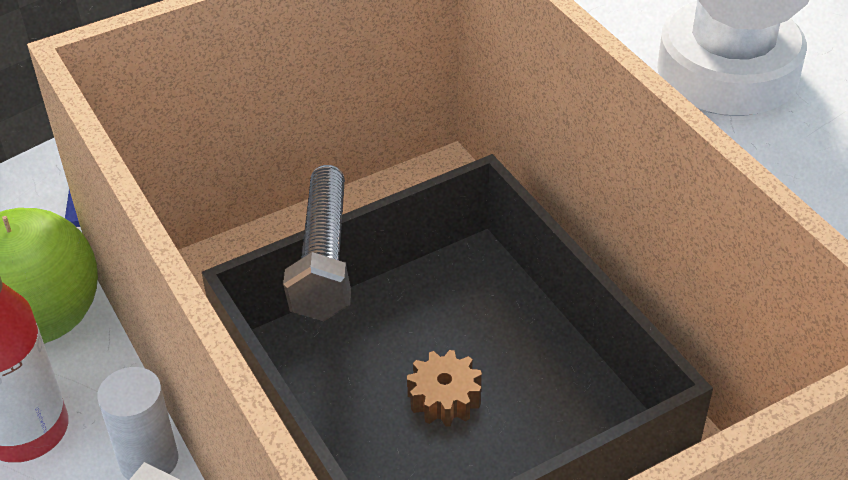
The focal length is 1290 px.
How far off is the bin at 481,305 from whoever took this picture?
74.5 cm
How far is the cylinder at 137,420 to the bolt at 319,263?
11.8 cm
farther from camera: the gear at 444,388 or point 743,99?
point 743,99
